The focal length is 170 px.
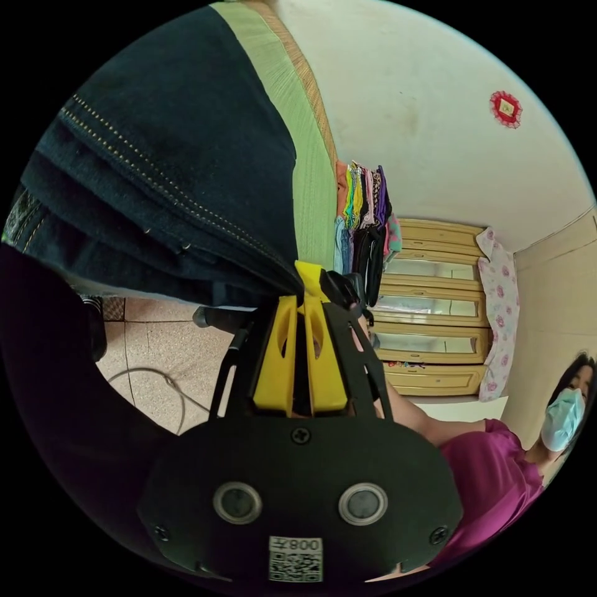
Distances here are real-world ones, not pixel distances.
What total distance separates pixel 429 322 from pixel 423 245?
3.064ft

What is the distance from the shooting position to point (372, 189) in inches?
39.61

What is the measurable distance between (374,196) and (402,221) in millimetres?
1219

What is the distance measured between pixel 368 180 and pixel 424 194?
98.6cm

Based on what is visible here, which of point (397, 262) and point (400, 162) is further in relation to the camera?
point (397, 262)

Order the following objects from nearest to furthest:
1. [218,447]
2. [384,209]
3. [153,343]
[218,447], [153,343], [384,209]

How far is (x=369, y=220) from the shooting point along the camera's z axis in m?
1.052

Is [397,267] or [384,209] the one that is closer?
[384,209]

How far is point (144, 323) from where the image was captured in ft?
2.077

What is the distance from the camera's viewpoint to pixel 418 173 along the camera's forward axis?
1.142 meters

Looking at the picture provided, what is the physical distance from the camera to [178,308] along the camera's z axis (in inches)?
31.18

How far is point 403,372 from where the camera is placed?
1.776m

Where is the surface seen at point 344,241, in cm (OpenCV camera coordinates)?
(26.6, -38.4, 101.0)

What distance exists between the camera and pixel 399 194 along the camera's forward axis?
1.501m

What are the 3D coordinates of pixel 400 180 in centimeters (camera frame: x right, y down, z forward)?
(98.5, -121.8, 130.5)

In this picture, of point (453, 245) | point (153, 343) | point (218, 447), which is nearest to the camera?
point (218, 447)

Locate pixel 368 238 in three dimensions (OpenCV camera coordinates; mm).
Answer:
(402, -392, 954)

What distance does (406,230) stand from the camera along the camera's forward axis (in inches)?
73.11

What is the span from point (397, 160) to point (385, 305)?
1566mm

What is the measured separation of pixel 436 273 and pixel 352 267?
1.552 meters

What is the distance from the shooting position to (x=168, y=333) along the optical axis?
766 millimetres

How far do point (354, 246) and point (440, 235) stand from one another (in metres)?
1.671

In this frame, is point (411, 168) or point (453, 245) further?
point (453, 245)
